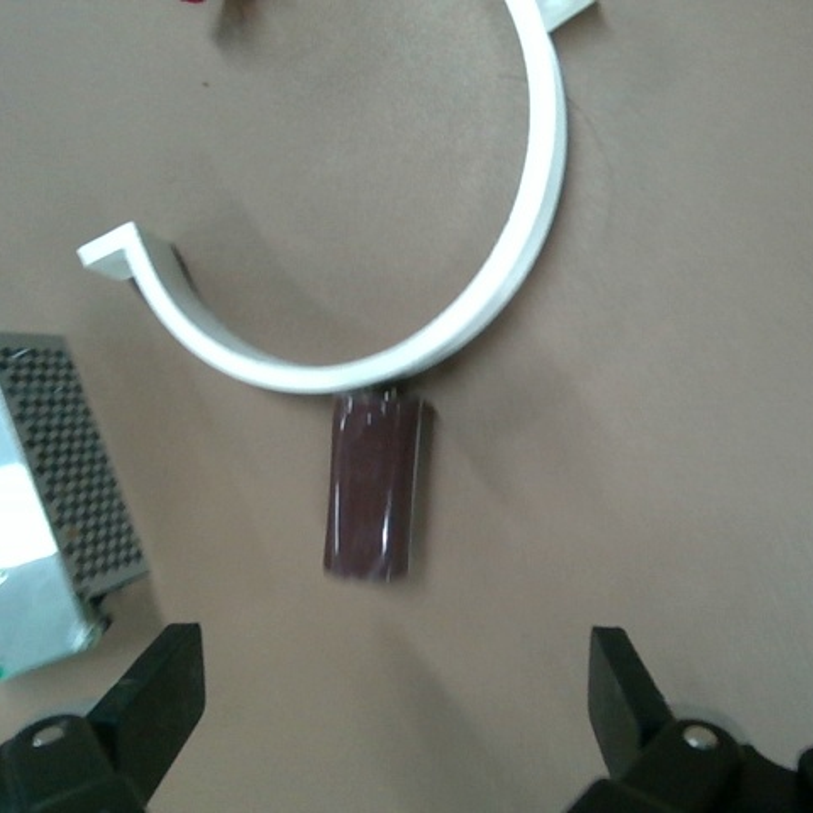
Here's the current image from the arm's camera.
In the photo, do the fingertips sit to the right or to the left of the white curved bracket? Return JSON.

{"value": "left"}

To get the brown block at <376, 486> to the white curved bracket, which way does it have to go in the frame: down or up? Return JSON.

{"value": "up"}

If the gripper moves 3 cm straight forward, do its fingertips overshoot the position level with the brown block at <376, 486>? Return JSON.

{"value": false}

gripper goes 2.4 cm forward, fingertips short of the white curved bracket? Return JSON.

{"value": true}

